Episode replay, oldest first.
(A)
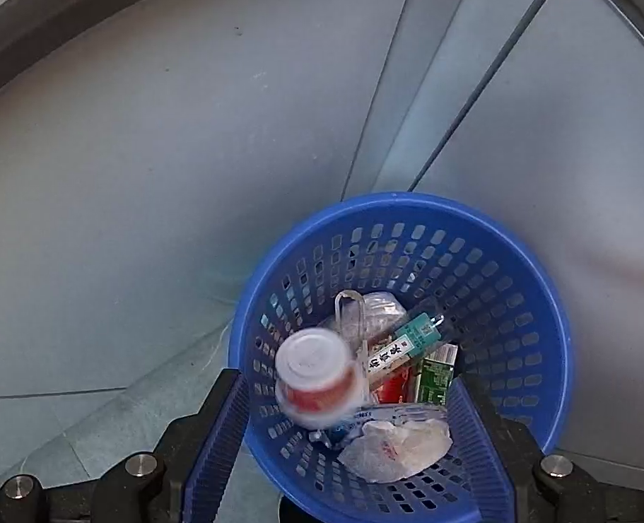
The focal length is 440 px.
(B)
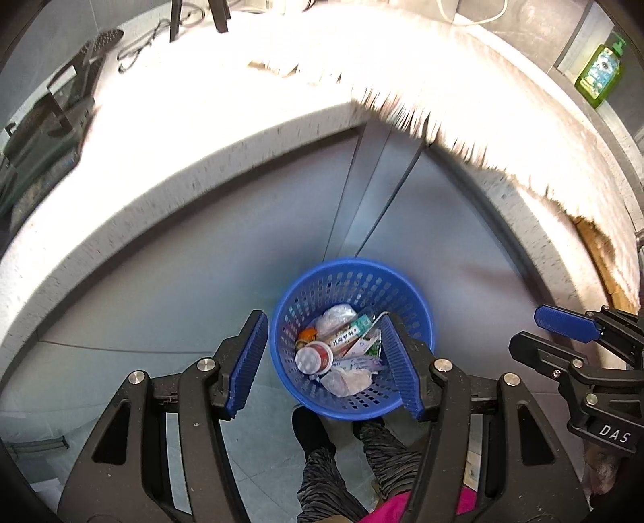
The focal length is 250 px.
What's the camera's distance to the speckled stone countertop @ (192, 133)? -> Somewhere near 127 mm.
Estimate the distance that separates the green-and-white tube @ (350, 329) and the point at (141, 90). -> About 508 mm, straight-line.
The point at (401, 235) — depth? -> Somewhere near 361 mm.
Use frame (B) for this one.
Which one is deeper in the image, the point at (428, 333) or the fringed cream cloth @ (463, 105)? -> The point at (428, 333).
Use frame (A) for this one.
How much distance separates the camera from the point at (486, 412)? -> About 93 mm.
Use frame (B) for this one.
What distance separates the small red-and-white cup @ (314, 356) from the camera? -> Its depth is about 445 mm.
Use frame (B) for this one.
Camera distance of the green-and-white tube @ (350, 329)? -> Roughly 484 mm.
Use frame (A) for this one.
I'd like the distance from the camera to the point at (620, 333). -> Estimated at 263 mm.
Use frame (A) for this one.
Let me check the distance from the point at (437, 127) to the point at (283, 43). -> My estimate is 197 mm.
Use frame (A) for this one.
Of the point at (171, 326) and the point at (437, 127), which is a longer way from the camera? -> The point at (171, 326) is the more distant one.
